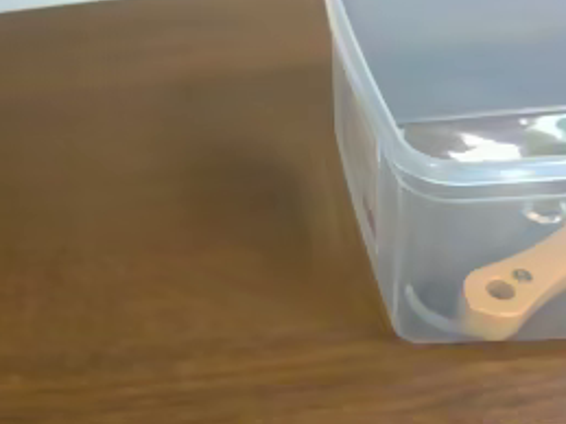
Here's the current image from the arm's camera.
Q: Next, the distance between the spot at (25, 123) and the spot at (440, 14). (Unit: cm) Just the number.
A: 25.6
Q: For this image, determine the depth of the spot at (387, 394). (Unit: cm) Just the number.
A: 28.7
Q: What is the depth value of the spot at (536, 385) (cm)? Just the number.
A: 29.3
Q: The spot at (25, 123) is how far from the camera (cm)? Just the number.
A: 44.3
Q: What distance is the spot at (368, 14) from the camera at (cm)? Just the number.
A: 38.7
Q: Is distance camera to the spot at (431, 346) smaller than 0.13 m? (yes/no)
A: no
